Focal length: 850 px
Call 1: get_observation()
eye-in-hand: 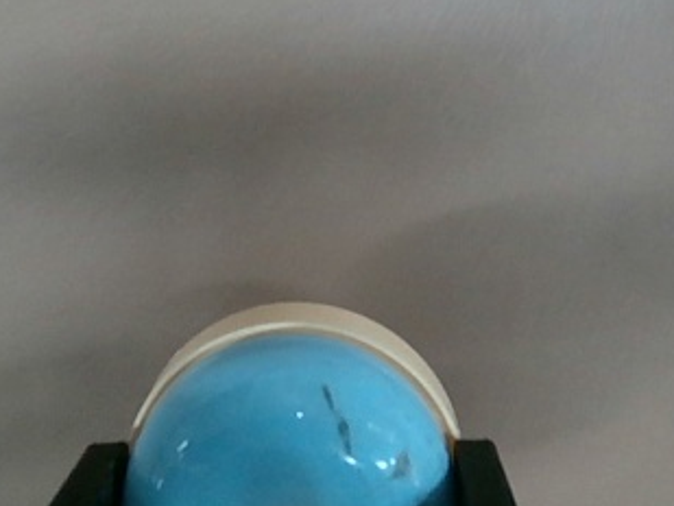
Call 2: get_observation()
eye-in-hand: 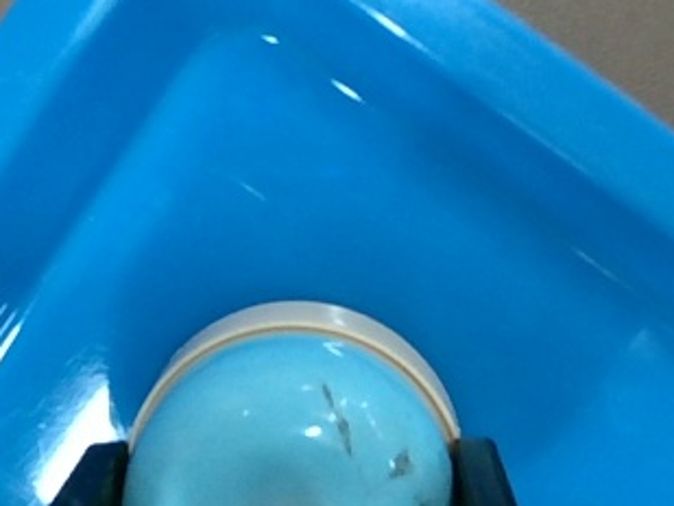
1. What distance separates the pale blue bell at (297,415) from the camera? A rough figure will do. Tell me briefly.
About 13 centimeters from the camera.
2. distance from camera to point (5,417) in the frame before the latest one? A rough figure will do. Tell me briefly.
23 centimeters from the camera.
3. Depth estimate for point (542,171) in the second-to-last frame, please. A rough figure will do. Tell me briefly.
Depth: 20 centimeters.
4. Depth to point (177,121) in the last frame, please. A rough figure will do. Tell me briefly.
Point (177,121) in the last frame sits about 17 centimeters away.
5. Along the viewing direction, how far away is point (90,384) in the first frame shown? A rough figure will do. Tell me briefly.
Its depth is about 22 centimeters.
